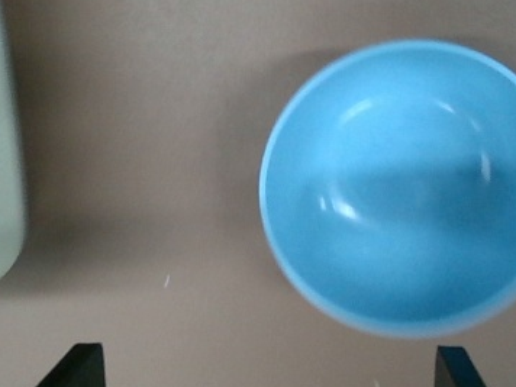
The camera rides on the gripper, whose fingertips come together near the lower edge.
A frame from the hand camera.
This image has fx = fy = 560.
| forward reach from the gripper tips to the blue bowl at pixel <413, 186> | 13.1 centimeters. |
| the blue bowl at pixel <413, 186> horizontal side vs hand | Right. |
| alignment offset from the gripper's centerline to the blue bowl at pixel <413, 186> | 6.7 centimeters right, 4.1 centimeters up. |
